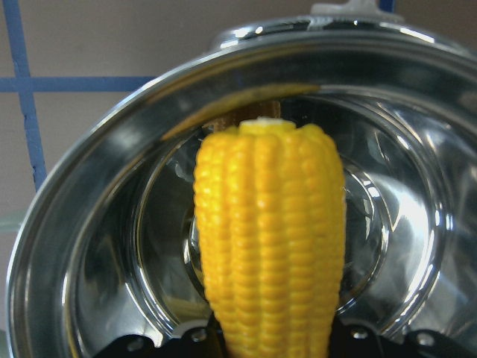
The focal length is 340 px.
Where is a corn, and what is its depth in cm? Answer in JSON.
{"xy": [269, 184], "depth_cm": 10.8}
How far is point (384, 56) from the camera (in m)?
0.111
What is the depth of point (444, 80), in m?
0.115
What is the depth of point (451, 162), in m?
0.169
